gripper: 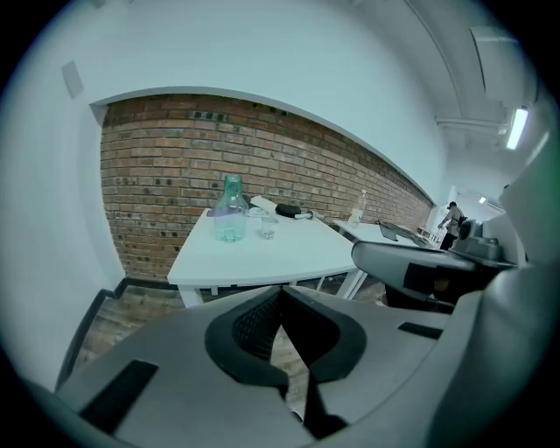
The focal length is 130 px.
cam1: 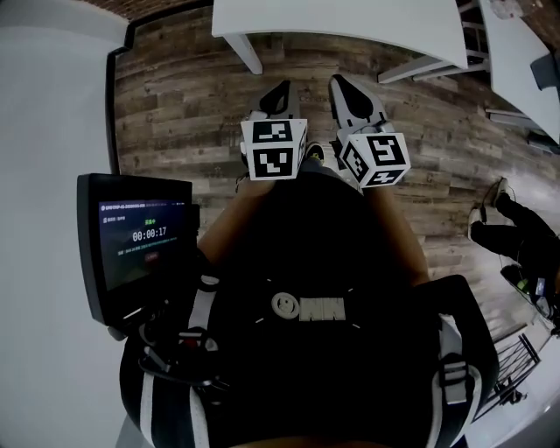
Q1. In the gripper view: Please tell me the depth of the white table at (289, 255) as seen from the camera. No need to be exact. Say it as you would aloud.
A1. Forty-eight centimetres

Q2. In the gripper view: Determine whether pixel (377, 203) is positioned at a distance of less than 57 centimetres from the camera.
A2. Nope

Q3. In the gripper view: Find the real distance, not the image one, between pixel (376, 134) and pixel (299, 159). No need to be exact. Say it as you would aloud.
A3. Sixty-nine centimetres

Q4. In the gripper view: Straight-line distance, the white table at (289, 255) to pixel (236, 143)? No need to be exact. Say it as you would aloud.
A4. Sixty-nine centimetres

